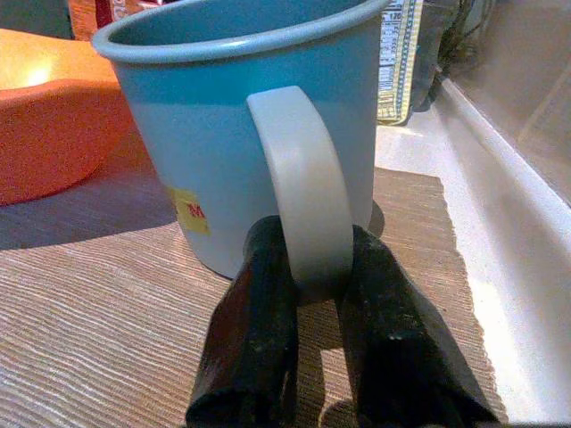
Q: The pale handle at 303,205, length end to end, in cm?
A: 4
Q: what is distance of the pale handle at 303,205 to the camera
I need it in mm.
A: 65
